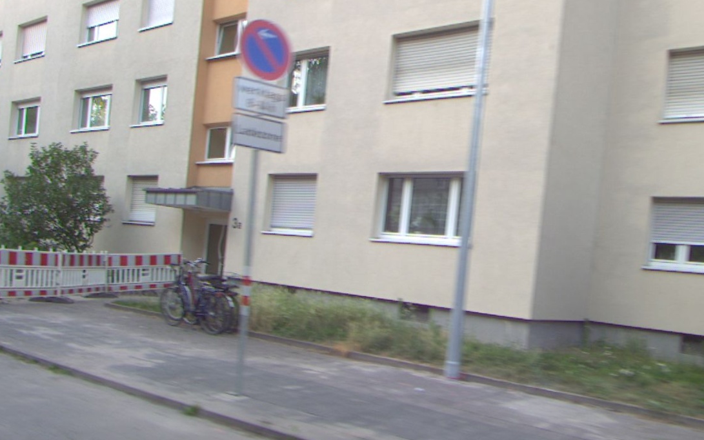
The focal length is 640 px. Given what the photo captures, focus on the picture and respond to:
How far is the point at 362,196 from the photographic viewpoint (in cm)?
1380

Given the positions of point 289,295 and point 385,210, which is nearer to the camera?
point 289,295

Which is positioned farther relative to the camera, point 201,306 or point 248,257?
point 248,257

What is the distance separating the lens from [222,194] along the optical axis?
653 inches

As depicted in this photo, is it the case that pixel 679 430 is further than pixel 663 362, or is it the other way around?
pixel 663 362

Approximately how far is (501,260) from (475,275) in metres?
0.61

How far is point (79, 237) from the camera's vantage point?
746 inches

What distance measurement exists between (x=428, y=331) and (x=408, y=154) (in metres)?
3.89

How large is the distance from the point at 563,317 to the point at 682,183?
11.0 feet

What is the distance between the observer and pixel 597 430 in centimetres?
626

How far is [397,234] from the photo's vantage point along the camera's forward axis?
524 inches

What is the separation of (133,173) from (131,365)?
13005mm

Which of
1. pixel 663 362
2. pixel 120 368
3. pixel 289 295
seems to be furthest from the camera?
pixel 289 295

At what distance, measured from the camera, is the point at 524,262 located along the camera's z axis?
35.9ft

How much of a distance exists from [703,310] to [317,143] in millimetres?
8822

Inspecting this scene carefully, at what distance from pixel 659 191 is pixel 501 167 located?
3.30m

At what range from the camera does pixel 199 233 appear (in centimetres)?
1863

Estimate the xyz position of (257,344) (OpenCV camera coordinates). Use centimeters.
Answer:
(-155, 199, 1071)

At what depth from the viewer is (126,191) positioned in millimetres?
20408

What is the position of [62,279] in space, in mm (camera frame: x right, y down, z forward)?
(-6221, 1293, 14719)

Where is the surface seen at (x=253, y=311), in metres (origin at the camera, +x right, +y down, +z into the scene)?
(-1.75, 1.60, 11.76)

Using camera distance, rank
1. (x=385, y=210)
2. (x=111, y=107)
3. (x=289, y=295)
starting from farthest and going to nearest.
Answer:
(x=111, y=107) → (x=385, y=210) → (x=289, y=295)

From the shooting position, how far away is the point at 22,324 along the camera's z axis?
1073cm
